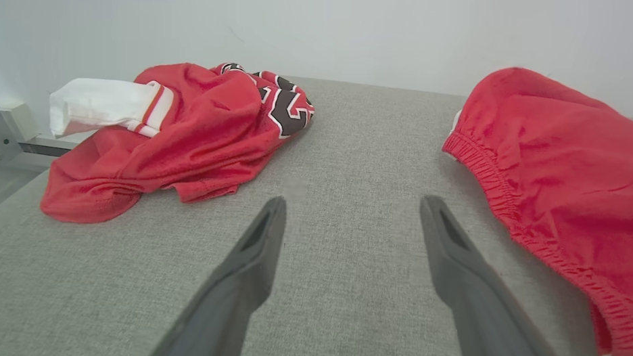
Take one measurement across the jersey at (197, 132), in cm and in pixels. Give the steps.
True size ~ 21.6 cm
Opposite edges: (64, 154), (314, 114)
Size in the image = sqrt((314 - 64)**2 + (154 - 114)**2) = 253 px
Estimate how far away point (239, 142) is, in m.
0.244
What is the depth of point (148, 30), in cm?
60.9
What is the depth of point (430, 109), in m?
0.380
